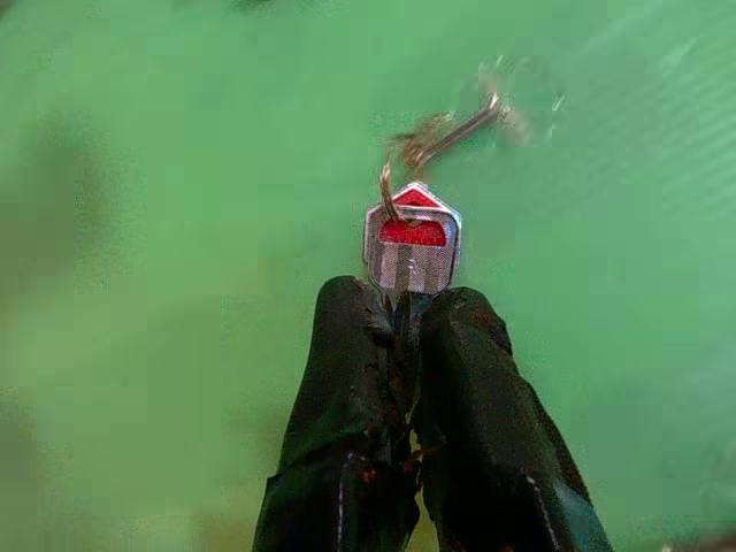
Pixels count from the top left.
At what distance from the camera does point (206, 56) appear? 14.8 cm
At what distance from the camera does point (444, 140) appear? 11.3 cm
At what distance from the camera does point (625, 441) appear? 8.9 cm
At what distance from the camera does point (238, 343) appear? 12.6 cm
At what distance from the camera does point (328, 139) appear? 12.5 cm
